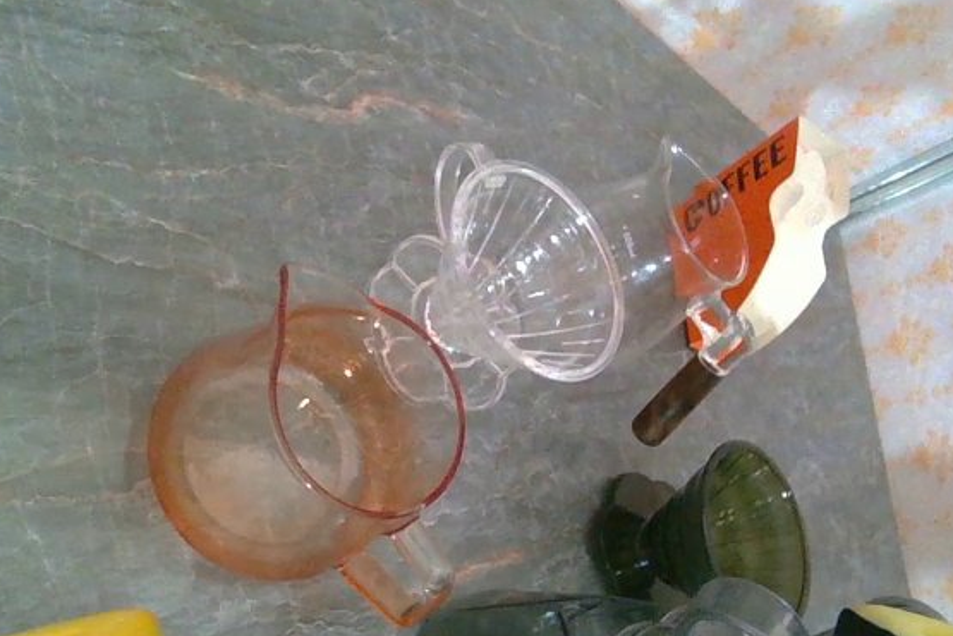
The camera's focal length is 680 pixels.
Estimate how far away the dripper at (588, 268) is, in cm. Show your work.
Real span ~ 21.1 cm
Opposite edges: (371, 282), (746, 259)
Span in pixels = sqrt((746 - 371)**2 + (282 - 259)**2) = 376 px
Distance from the camera = focal length * real span / span in pixels = 680 * 21.1 / 376 = 38.2 cm
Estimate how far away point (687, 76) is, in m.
0.668
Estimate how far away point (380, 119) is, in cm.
38.0
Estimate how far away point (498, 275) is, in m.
0.352
